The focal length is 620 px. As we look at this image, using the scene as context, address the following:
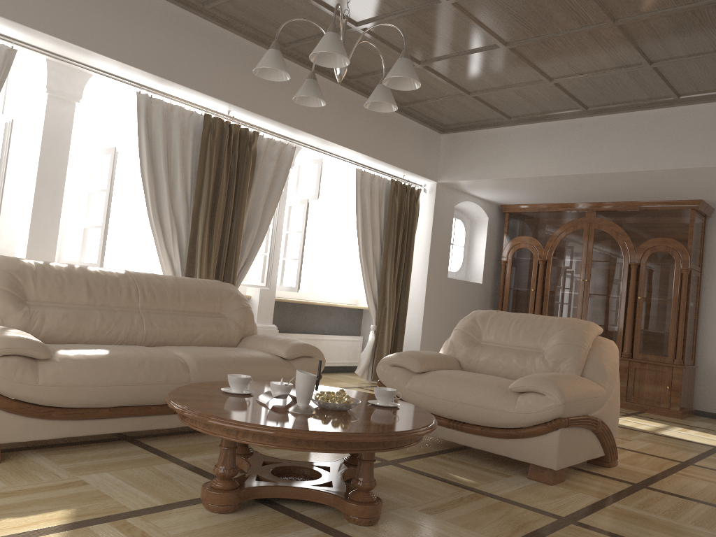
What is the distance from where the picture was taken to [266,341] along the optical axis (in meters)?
4.09

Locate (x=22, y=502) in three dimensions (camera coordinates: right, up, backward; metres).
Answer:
(-1.22, -0.85, -2.26)

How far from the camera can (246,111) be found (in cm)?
507

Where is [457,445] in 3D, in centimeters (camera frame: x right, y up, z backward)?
(64, -114, -400)

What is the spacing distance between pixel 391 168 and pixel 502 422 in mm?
3735

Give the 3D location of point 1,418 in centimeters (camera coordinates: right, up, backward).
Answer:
(-154, -65, -268)

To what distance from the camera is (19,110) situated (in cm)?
459

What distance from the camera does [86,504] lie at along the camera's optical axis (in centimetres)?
230

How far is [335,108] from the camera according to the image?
579cm

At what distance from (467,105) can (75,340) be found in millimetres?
4320

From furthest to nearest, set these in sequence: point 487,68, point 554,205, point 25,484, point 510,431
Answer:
point 554,205, point 487,68, point 510,431, point 25,484

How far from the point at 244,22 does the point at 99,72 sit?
1.17 meters

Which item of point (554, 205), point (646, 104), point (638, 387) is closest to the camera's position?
point (646, 104)

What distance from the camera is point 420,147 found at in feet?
22.3

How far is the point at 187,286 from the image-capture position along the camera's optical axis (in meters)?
4.10

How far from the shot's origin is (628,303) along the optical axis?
271 inches

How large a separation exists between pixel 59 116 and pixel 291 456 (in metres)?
2.98

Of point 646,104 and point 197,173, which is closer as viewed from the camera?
point 197,173

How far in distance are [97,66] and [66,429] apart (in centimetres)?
267

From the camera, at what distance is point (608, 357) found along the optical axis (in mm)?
3895

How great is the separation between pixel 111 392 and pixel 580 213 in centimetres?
599

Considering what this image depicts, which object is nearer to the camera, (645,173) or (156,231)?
(156,231)

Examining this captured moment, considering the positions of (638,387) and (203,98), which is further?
(638,387)
